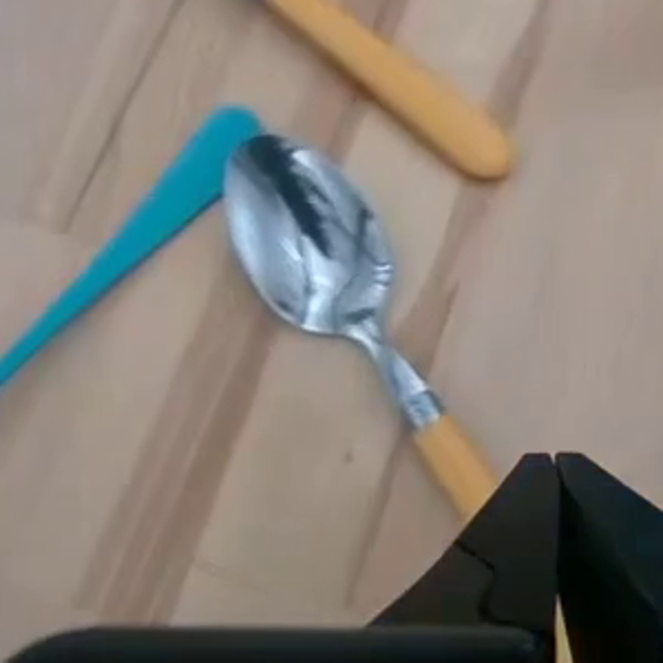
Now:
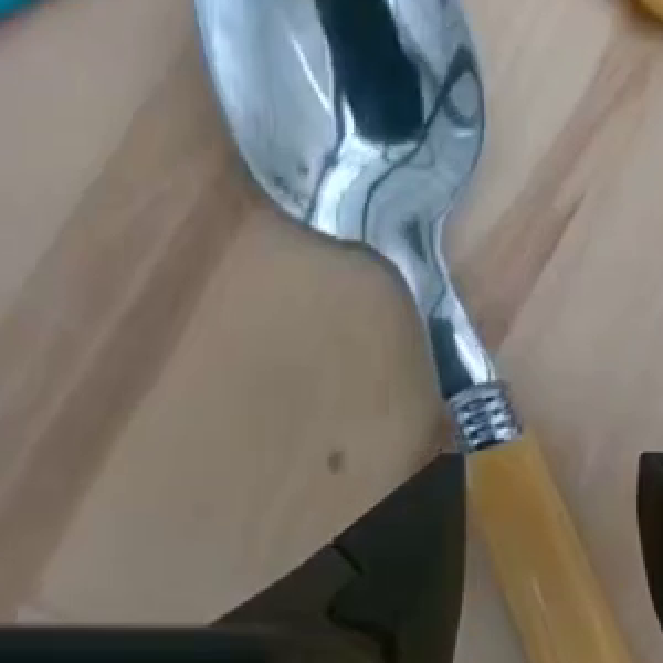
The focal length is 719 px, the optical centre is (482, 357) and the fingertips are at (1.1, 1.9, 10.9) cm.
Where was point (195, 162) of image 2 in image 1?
[243, 312]
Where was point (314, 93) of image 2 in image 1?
[292, 257]
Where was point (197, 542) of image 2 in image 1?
[280, 515]
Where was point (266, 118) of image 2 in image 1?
[271, 275]
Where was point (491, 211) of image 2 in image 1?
[408, 301]
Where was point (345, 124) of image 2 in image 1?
[311, 270]
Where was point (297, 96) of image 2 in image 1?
[284, 260]
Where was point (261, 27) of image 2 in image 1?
[262, 229]
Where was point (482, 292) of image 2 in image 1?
[412, 347]
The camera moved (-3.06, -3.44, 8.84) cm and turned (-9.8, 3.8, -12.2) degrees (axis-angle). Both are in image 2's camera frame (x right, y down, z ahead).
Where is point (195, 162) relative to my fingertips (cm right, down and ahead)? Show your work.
Match in image 1: (243, 312)
Lens distortion: small
With the camera's turn undone = (243, 312) rotated by (9.8, -3.8, 12.2) degrees = (210, 126)
Disparity in y = 126 - 162 = -36 px
Pixels from centre = 126 - 357 = -231 px
Depth = (focal length × move down - pixels from centre × move ahead) / disparity = (719 × (-3.44) - (-231) × 8.84) / (-36) = (-2473.36 - (-2042.04)) / (-36) = -431.32 / (-36) = 12.0 cm
Right of the camera = (x - centre x) × depth / focal length = (195 - 482) × 12.0 / 719 = -4.8 cm
Down from the camera = (y - centre y) × depth / focal length = (162 - 357) × 12.0 / 719 = -3.3 cm
From the fingertips = (right, down, depth) - fingertips = (-4.8, -3.3, 12.0) - (1.1, 1.9, 10.9) = (-5.9, -5.2, 1.1) cm
Would closing now pinch that exact spot? no
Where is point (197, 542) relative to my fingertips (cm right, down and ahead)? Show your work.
Match in image 1: (280, 515)
Lens distortion: small
With the camera's turn undone = (280, 515) rotated by (9.8, -3.8, 12.2) degrees = (216, 341)
Disparity in y = 341 - 542 = -201 px
Pixels from centre = 341 - 357 = -16 px
Depth = (focal length × move down - pixels from centre × move ahead) / disparity = (719 × (-3.44) - (-16) × 8.84) / (-201) = (-2473.36 - (-141.44)) / (-201) = -2331.92 / (-201) = 11.6 cm
Right of the camera = (x - centre x) × depth / focal length = (197 - 482) × 11.6 / 719 = -4.6 cm
Down from the camera = (y - centre y) × depth / focal length = (542 - 357) × 11.6 / 719 = 3.0 cm
From the fingertips = (right, down, depth) - fingertips = (-4.6, 3.0, 11.6) - (1.1, 1.9, 10.9) = (-5.7, 1.1, 0.7) cm
Would closing now pinch that exact spot? no
